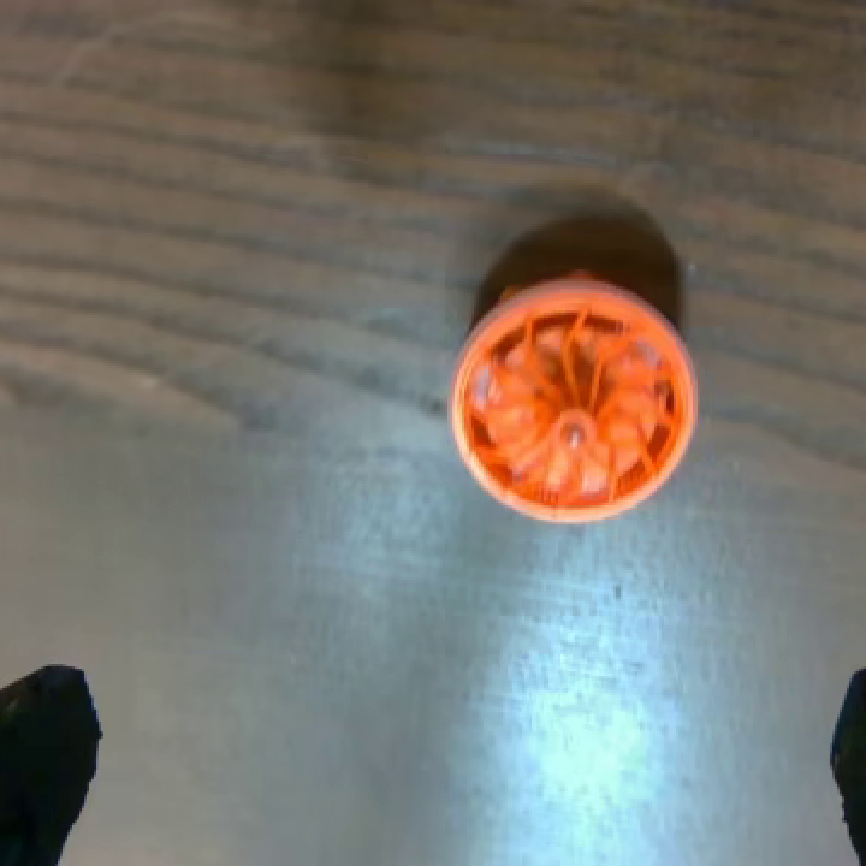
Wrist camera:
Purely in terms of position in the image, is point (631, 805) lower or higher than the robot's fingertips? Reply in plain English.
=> Point (631, 805) is lower in the image.
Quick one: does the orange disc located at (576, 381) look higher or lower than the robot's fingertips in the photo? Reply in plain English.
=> The orange disc located at (576, 381) is higher in the photo.
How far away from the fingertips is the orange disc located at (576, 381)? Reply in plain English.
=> Straight-line range from the fingertips to the orange disc located at (576, 381): 0.083 m.
